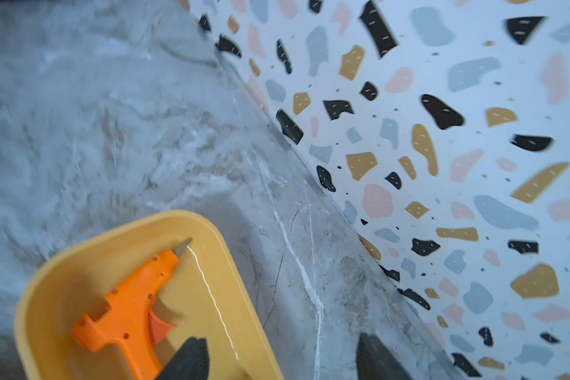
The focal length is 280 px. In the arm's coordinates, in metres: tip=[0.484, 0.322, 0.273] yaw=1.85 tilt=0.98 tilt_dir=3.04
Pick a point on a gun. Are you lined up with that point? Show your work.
Gun: pixel (127, 326)
Going straight down, the gripper lands at: (171, 332)
Offset right in the image: about -0.040 m
Offset up in the image: about 0.004 m
Image right, in the arm's axes = (cos(yaw), sin(yaw)) = (cos(1.85), sin(1.85)) = (-0.276, 0.961)
Image up, in the arm's axes = (-sin(yaw), cos(yaw)) = (-0.961, -0.276)
Move = offset right * image right + offset up * image up = -0.040 * (-0.276, 0.961) + 0.004 * (-0.961, -0.276) = (0.007, -0.040) m
Target = tip + move = (0.484, 0.322) + (0.007, -0.040) = (0.491, 0.282) m
Distance to move = sqrt(0.007^2 + (-0.040)^2) = 0.041 m
Lined up (within 0.02 m)? 0.041 >= 0.02, so no
